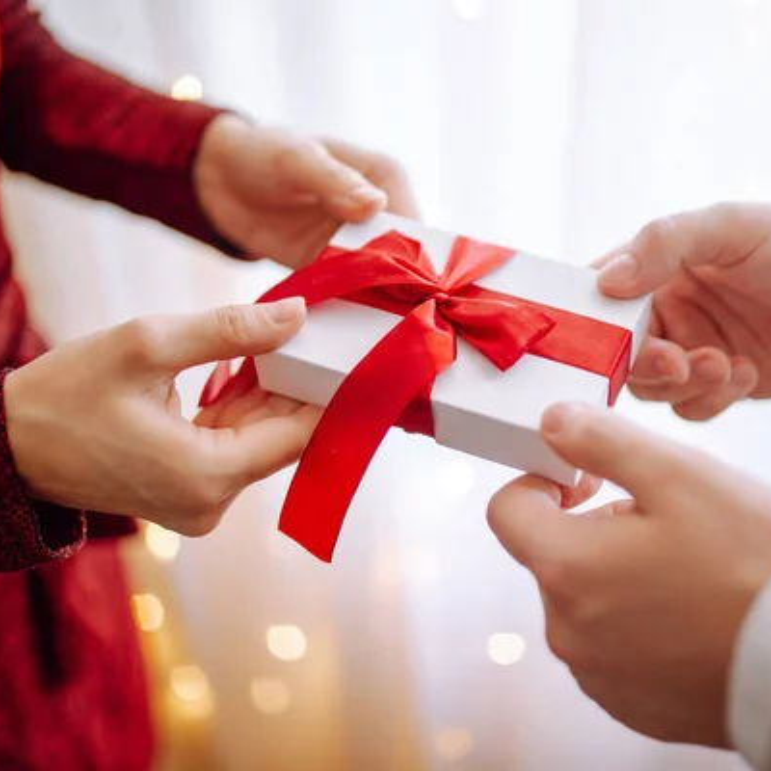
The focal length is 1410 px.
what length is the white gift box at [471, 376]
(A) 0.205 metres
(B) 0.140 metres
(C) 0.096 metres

(B)

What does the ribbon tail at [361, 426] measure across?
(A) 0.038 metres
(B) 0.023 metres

(B)

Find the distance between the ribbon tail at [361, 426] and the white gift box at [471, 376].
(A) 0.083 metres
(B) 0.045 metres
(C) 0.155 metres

(B)

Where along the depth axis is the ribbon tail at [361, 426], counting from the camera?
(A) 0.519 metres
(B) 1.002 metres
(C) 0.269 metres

(A)

